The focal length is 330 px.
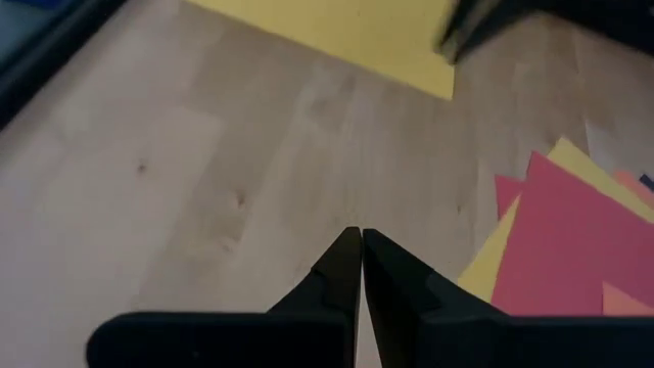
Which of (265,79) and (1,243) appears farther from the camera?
(265,79)

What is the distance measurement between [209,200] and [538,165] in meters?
0.30

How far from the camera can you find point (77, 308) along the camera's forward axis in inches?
7.25

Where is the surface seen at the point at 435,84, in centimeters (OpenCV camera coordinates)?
(10.8, -10.4, 33.5)

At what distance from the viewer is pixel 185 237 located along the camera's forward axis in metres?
0.21

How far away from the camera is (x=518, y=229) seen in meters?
0.28

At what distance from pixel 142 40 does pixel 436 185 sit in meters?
0.28

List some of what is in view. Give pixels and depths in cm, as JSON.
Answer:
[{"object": "yellow sheet", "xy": [347, 32], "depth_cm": 33.9}]

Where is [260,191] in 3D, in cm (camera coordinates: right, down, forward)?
(-5.1, 0.3, 24.1)

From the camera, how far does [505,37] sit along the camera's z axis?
0.40m

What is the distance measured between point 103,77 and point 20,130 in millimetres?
65

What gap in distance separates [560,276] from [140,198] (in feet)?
1.08

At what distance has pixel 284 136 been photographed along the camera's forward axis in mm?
266

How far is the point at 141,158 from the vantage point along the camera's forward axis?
0.23 m

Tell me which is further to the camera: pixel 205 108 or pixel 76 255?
pixel 205 108

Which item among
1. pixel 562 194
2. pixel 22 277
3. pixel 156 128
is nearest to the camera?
pixel 22 277

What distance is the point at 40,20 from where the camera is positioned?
23.7cm

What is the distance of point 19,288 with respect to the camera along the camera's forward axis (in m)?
0.18
